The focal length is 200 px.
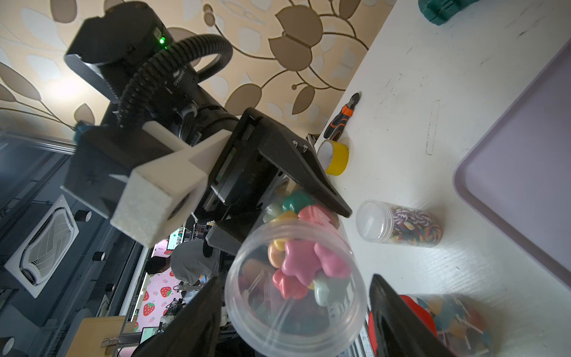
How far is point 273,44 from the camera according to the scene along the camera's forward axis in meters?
0.567

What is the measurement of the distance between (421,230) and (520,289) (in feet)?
0.333

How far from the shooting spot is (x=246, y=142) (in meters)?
0.155

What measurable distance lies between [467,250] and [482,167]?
104 mm

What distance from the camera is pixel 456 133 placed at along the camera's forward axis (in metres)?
0.301

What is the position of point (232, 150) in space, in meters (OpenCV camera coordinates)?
(-0.046, -0.018, 0.158)

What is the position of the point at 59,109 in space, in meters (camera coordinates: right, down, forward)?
(-0.726, -0.189, 0.627)

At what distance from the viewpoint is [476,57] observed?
0.293 m

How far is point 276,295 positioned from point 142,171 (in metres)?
0.084

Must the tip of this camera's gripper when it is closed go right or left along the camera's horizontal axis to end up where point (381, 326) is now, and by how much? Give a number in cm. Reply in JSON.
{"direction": "right", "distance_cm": 3.7}

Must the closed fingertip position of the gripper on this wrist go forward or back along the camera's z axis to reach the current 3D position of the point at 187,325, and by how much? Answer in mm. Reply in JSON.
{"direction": "back", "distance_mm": 28}

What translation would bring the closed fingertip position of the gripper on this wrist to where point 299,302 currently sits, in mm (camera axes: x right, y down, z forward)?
(4, 11, 9)

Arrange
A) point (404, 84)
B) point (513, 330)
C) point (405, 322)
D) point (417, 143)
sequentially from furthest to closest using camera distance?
1. point (404, 84)
2. point (417, 143)
3. point (513, 330)
4. point (405, 322)

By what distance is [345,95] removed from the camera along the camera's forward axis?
1.968ft

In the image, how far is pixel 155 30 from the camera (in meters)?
0.149

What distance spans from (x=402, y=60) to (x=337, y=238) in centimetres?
45.7

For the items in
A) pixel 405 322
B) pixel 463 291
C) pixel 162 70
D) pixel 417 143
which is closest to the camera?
pixel 405 322

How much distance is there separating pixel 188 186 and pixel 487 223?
338 millimetres

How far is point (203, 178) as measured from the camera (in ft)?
0.331

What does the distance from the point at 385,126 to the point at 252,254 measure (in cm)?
42.0

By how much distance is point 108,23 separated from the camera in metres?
0.151

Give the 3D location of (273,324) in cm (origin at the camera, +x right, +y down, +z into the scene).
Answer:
(-0.9, 7.0, 10.1)

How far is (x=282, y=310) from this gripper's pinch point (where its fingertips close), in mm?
18

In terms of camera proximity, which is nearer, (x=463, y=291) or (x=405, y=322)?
(x=405, y=322)

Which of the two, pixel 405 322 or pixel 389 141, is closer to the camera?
pixel 405 322

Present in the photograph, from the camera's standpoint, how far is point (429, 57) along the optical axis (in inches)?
14.31
